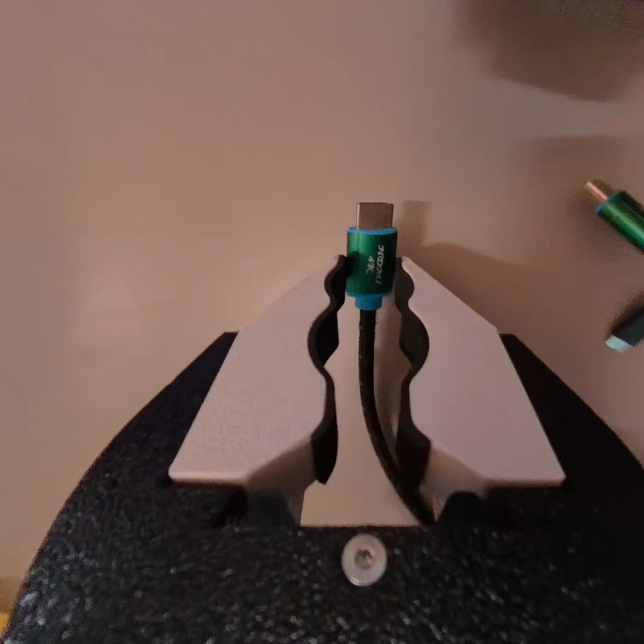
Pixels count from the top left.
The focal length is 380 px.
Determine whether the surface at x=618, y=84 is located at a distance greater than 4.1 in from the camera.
yes
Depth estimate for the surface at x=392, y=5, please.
approx. 6.4 in
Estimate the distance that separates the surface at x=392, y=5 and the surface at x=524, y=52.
approx. 2.5 in
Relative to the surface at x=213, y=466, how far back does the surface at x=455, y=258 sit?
approx. 4.0 in
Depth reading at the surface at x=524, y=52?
approx. 5.9 in
